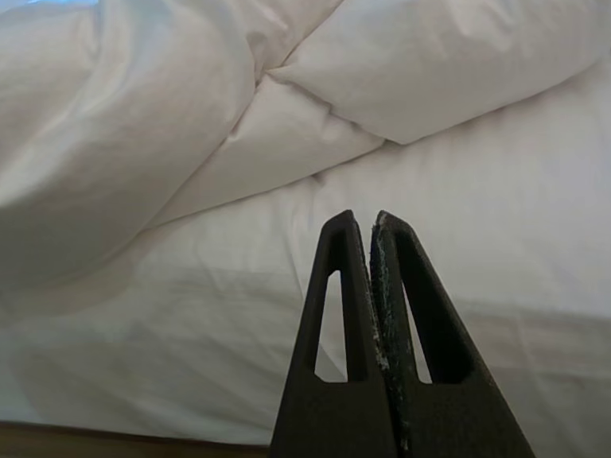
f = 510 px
I'd like the distance from the camera to the surface at <28, 215>.

339 mm

I'd like the distance from the camera to the surface at <574, 398>.

409 mm

I'd like the distance from the camera to the surface at <320, 127>.

454 mm

